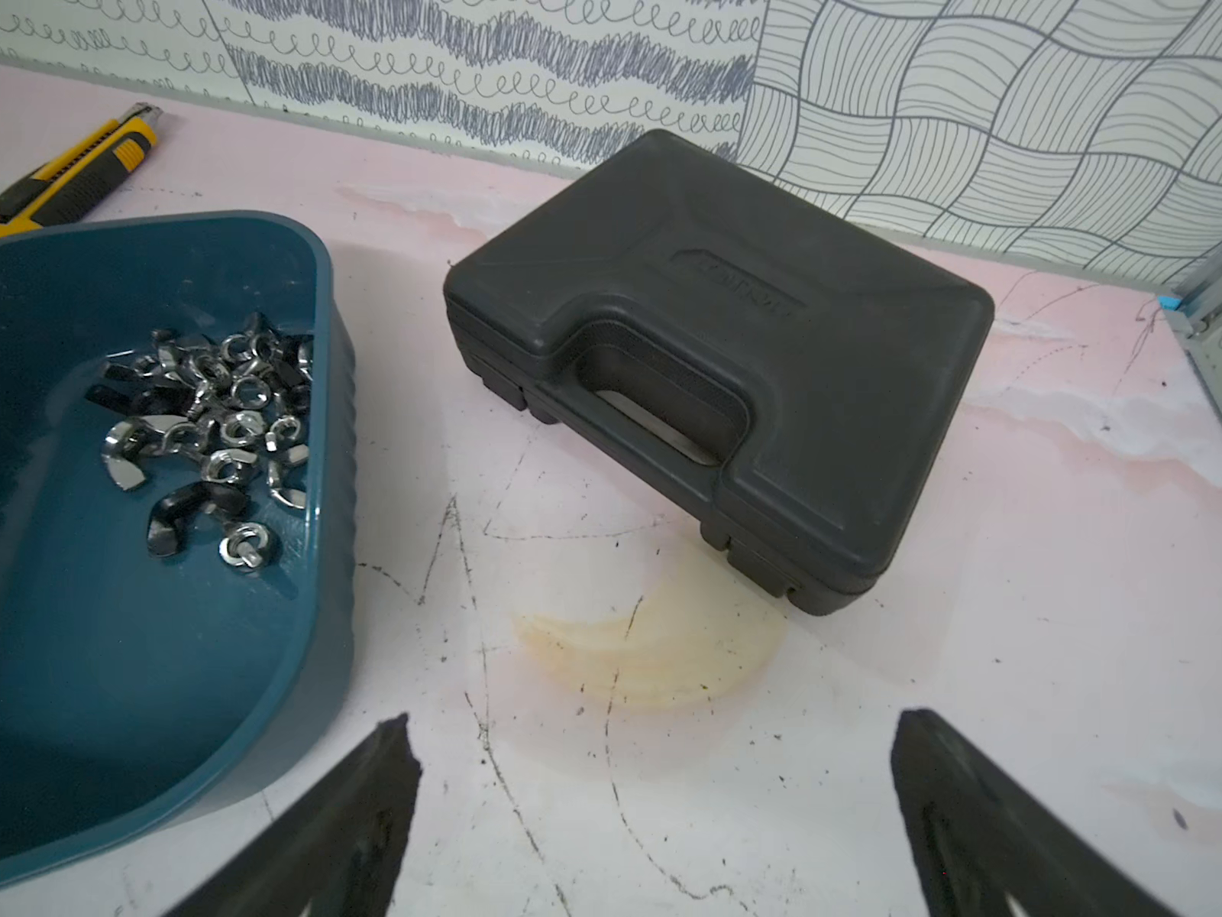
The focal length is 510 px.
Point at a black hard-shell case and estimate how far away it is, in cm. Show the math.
Pixel: (720, 341)
Edge pixels: (484, 245), (930, 468)
Apparent span = √((930 − 484)² + (468 − 245)²) = 499 px
Real span ≈ 22.5 cm
Distance from the camera = focal length × real span ÷ apparent span = 510 × 22.5 ÷ 499 = 23.0 cm
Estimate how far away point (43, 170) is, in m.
0.322
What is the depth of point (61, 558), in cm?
22.1
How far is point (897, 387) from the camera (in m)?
0.228
